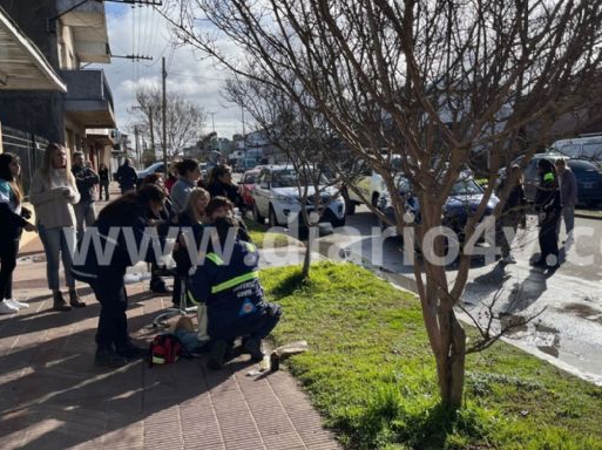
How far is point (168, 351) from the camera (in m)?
5.340
